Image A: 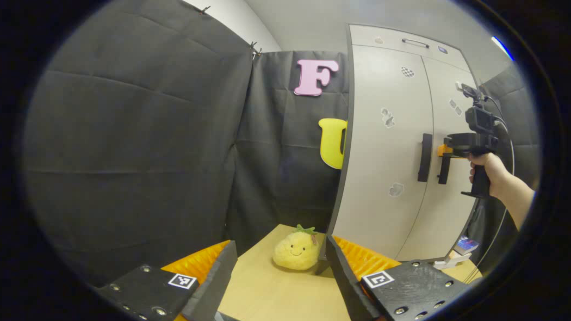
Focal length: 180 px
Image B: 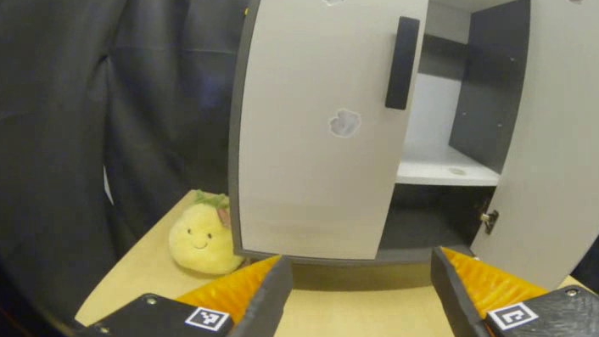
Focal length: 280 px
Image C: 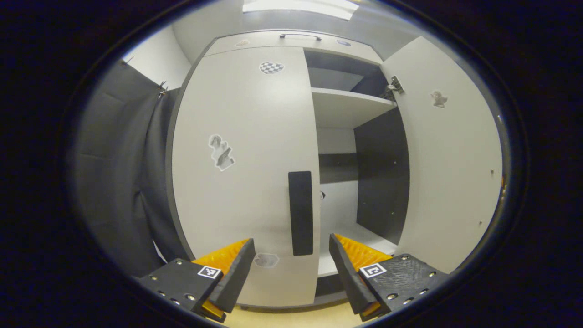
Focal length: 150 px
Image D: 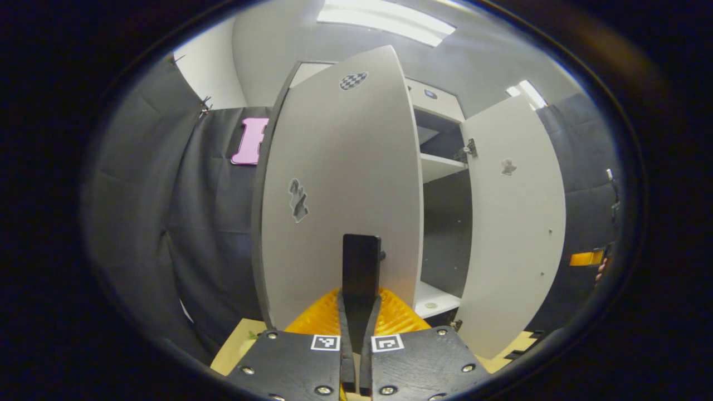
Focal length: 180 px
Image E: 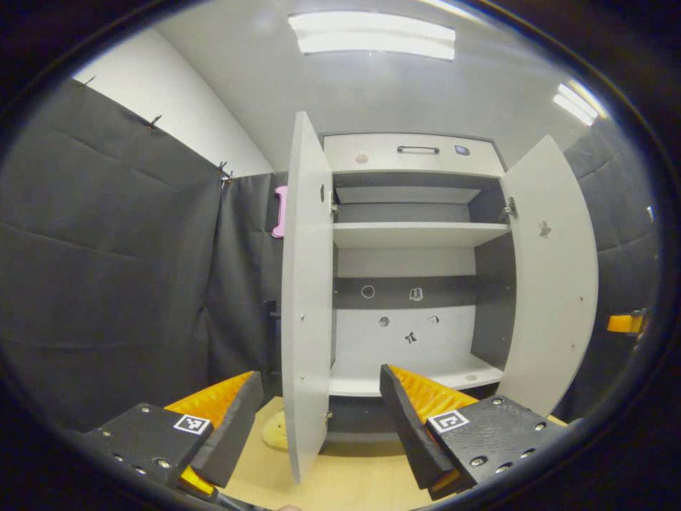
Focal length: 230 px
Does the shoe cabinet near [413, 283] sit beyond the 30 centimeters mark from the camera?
yes

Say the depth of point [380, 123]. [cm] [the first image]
48.9 centimeters

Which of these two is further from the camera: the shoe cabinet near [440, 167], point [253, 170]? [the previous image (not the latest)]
point [253, 170]

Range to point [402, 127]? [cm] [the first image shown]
46.3 centimeters

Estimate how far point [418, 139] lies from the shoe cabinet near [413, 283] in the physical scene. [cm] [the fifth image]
48.9 centimeters

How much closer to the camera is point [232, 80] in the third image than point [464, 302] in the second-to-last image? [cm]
14.2 centimeters

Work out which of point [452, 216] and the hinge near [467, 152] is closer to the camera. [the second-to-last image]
the hinge near [467, 152]

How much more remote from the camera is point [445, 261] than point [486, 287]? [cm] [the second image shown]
2.9 centimeters

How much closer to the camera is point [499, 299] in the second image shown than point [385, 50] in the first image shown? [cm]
37.3 centimeters

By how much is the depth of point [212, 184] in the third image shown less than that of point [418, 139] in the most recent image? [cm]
33.6 centimeters

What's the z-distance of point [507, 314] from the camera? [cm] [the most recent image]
44.5 centimeters

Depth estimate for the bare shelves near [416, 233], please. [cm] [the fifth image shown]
52.8 centimeters

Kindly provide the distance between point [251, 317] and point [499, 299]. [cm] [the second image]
9.4 centimeters

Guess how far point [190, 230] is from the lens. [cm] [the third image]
17.7 centimeters

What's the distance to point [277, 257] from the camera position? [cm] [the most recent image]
97.9 centimeters

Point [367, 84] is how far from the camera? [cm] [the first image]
48.8 centimeters

